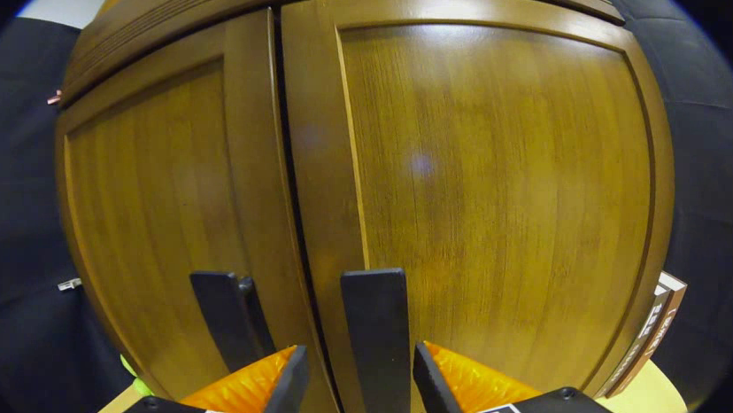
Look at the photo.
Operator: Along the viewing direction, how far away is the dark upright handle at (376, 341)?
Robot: Maybe 13.6 cm.
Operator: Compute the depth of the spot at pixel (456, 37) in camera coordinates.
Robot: The depth is 12.4 cm.
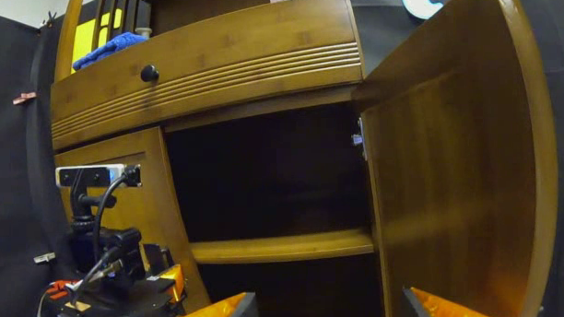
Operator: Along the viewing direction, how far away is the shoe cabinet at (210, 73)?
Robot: Maybe 37.2 cm.
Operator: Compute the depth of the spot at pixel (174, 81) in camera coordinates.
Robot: The depth is 38.3 cm.
